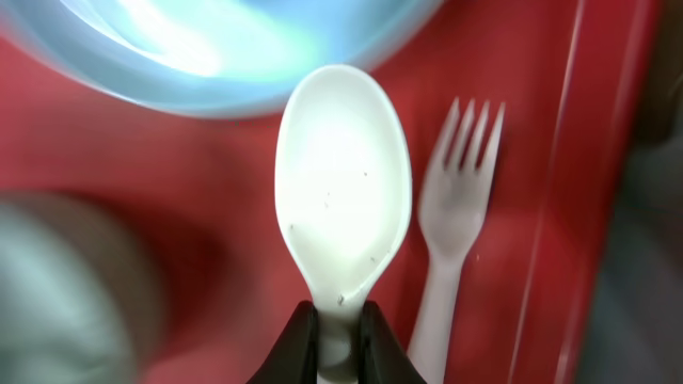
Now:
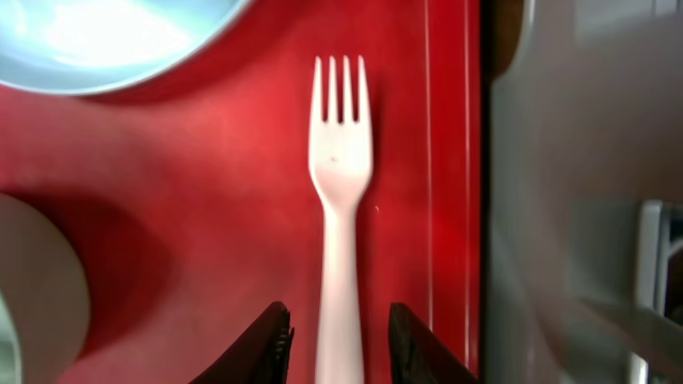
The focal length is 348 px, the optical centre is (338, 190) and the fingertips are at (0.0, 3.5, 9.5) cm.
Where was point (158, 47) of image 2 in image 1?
[282, 66]
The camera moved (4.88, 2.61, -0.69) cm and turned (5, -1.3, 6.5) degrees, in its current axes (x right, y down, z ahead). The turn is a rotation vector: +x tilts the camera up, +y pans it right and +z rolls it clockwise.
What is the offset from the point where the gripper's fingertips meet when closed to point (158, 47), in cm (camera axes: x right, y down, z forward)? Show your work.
In image 1: (282, 66)
Lens distortion: small
Corrected for the turn = (282, 66) rotated by (-5, 1.3, -6.5) degrees = (280, 106)
Shift in x = 280 - 158 = 122 px
Pixels from centre = 280 - 338 = -58 px
Depth = (focal length * move right - pixels from centre * move ahead) / shift = (348 * 4.88 - (-58) * (-0.69)) / 122 = (1698.24 - 40.02) / 122 = 1658.22 / 122 = 13.6 cm
Right of the camera = (x - centre x) * depth / focal length = (158 - 338) * 13.6 / 348 = -7.0 cm
Down from the camera = (y - centre y) * depth / focal length = (47 - 190) * 13.6 / 348 = -5.6 cm
From the fingertips = (right, down, depth) - fingertips = (-7.0, -5.6, 13.6) - (0.0, 3.5, 9.5) = (-7.0, -9.1, 4.1) cm
Between the fingers? no
